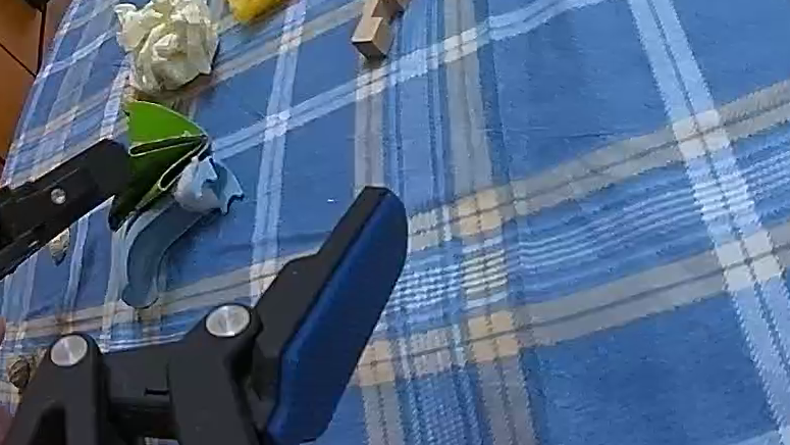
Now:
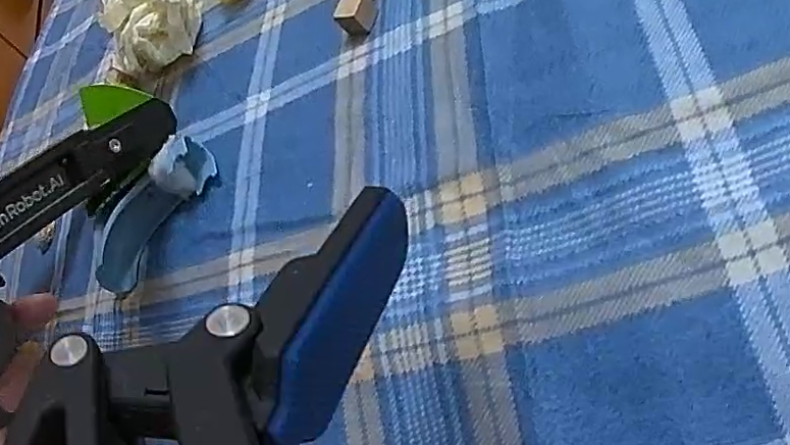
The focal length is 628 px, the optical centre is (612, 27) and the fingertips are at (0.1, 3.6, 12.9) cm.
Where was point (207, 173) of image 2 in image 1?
[231, 192]
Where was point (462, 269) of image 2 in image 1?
[478, 278]
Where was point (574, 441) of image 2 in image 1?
[586, 435]
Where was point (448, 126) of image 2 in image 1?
[463, 145]
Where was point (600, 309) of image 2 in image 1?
[610, 314]
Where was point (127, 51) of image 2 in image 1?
[146, 70]
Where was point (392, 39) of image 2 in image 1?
[409, 63]
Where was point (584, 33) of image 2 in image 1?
[592, 58]
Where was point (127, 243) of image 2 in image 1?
[148, 257]
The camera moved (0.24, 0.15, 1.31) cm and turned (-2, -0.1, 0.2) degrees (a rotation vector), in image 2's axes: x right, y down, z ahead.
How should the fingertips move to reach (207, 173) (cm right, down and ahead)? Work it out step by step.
Match in image 1: (231, 192)
Lens distortion: too large to triangulate
Depth ≈ 19.2 cm
Right of the camera ≈ -14.9 cm
Down from the camera ≈ 5.4 cm
Offset = (right, down, depth) - fingertips = (-14.9, 5.4, 19.2) - (0.1, 3.6, 12.9) = (-15.0, 1.8, 6.3) cm
Between the fingers? no
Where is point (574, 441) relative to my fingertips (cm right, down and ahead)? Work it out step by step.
Match in image 1: (586, 435)
Lens distortion: large, but it has little effect on this depth
Corrected for the turn = (586, 435) rotated by (2, 0.1, -0.2) degrees = (589, 405)
Disparity in y = 405 - 441 = -36 px
Pixels from centre = 405 - 27 = 378 px
Depth = (focal length * move down - pixels from centre * move ahead) / disparity = (628 * 0.15 - 378 * 1.31) / (-36) = (94.2 - 495.18) / (-36) = -400.98 / (-36) = 11.1 cm
Right of the camera ≈ -0.8 cm
Down from the camera ≈ 8.7 cm
Offset = (right, down, depth) - fingertips = (-0.8, 8.7, 11.1) - (0.1, 3.6, 12.9) = (-0.9, 5.1, -1.8) cm
Between the fingers? no
